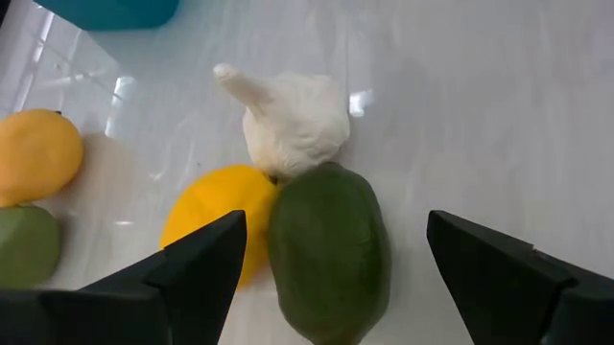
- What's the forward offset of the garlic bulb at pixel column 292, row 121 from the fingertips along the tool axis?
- Approximately 4.3 centimeters.
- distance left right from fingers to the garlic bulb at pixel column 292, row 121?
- 1.8 centimeters to the left.
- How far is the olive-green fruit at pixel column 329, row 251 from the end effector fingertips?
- About 0.9 centimeters.
